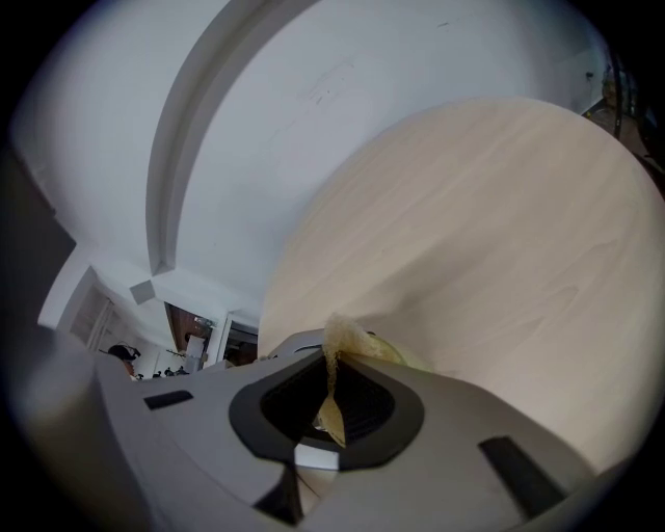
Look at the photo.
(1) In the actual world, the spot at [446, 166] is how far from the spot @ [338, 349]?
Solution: 32.9 cm
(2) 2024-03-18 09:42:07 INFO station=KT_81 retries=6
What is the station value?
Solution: KT_81
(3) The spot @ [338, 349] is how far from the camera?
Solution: 10.3 cm
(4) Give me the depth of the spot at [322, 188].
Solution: 62.8 cm
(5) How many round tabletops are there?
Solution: One
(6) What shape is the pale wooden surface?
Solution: It looks round.
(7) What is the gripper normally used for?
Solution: Grasping and holding things
